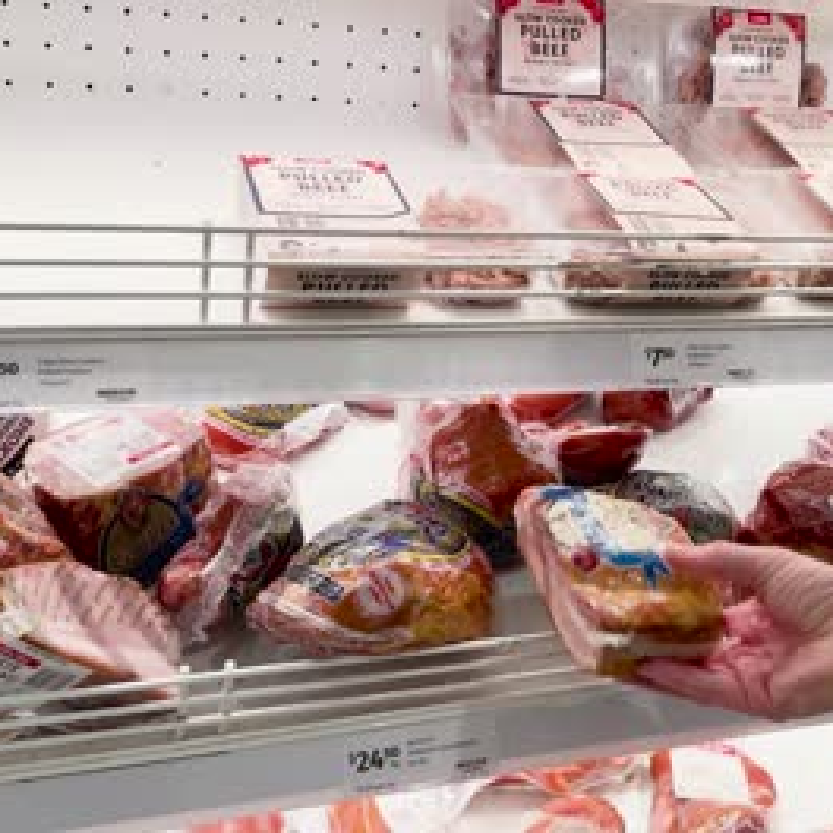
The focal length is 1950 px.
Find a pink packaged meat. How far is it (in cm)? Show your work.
Pixel: (124, 487)
Edge pixels: (36, 493), (206, 484)
Span in pixels = √((206 − 36)² + (493 − 484)²) = 170 px
Actual span ≈ 12.2 cm
Depth = focal length × actual span / span in pixels = 1950 × 12.2 / 170 = 139.9 cm
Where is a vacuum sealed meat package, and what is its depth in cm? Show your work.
Pixel: (380, 585)
Edge pixels: (250, 607), (487, 569)
Span in pixels = √((487 − 250)² + (607 − 569)²) = 240 px
Actual span ≈ 16.2 cm
Depth = focal length × actual span / span in pixels = 1950 × 16.2 / 240 = 131.6 cm
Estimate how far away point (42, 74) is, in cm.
150.0
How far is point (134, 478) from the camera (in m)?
1.39
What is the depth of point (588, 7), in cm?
156.1
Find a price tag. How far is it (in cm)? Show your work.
Pixel: (418, 755)
Edge pixels: (342, 768), (493, 743)
Span in pixels = √((493 − 342)² + (768 − 743)²) = 153 px
Actual span ≈ 10.1 cm
Depth = focal length × actual span / span in pixels = 1950 × 10.1 / 153 = 128.7 cm
